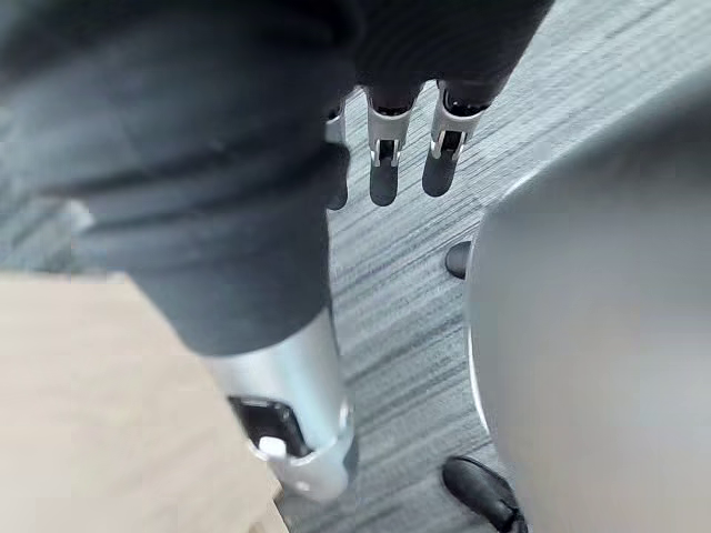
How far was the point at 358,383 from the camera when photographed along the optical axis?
0.598 meters

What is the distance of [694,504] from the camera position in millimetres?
82

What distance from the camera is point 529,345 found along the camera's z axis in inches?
4.58

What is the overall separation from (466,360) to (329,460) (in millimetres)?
536

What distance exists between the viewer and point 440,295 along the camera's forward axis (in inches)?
22.42

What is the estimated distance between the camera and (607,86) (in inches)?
20.60

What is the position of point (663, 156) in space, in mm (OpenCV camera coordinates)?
(67, -26, 70)

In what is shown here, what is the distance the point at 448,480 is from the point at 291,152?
0.633 m

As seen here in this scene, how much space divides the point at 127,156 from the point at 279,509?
742 millimetres

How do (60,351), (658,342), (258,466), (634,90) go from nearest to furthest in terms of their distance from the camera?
(658,342)
(60,351)
(634,90)
(258,466)

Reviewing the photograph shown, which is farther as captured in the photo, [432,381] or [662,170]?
[432,381]

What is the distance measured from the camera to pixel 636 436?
0.093 metres

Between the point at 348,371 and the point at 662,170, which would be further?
the point at 348,371

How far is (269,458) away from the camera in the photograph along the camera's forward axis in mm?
70

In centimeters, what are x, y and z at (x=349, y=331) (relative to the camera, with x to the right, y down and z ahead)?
(0.7, 9.2, 60.4)

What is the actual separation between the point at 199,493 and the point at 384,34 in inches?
23.89

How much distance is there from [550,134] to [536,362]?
0.566 meters

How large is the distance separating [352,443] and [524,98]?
2.128ft

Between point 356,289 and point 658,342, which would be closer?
point 658,342

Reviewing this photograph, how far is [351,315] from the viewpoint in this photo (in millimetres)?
603

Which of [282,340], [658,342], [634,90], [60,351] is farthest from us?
[634,90]

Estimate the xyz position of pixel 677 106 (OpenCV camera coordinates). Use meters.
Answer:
(0.075, -0.040, 0.074)

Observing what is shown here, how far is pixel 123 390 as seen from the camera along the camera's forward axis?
474mm
